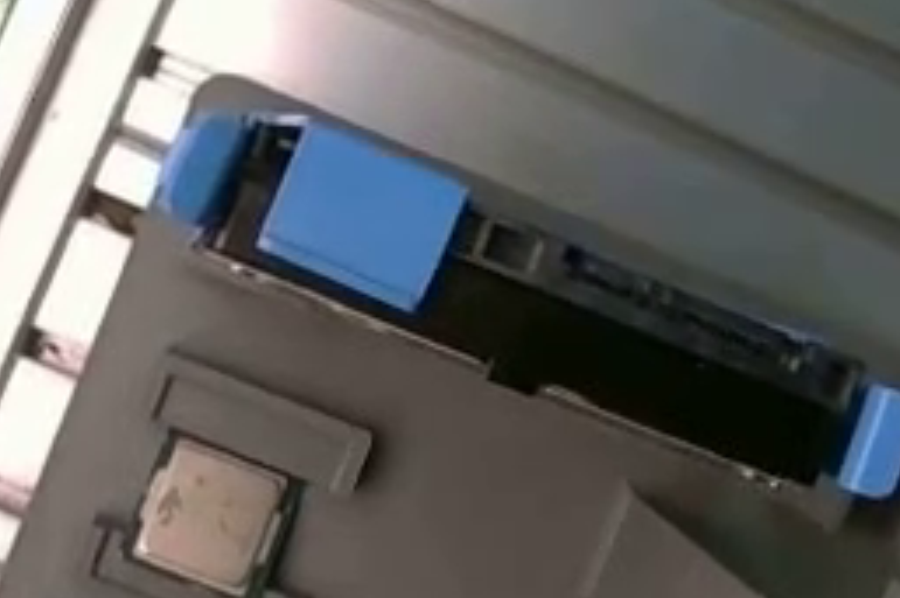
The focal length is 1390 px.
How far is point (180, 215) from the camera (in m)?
0.20
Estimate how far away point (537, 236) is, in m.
0.21
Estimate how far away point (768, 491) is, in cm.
36.3
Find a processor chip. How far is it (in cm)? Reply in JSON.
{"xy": [215, 505], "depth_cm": 35.1}
